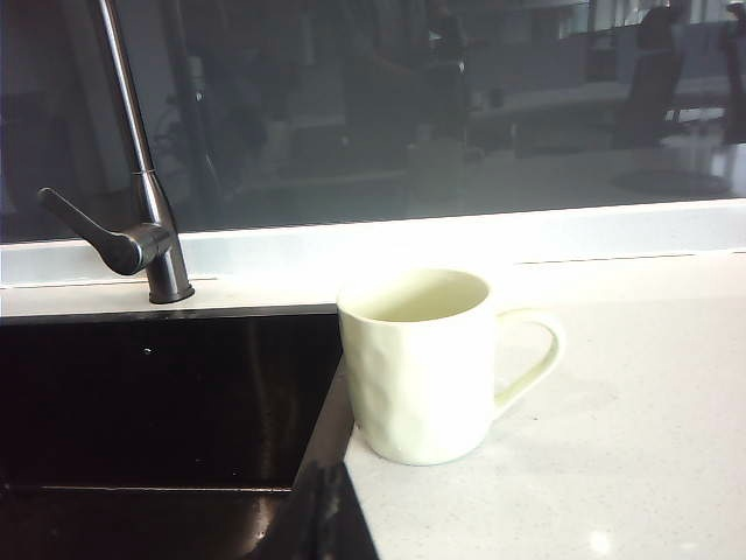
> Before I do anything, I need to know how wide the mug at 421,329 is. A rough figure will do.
12 cm
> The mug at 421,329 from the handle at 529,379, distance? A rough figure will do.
8 cm
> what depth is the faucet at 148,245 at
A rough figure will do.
54 cm
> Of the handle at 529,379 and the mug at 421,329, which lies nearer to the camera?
the mug
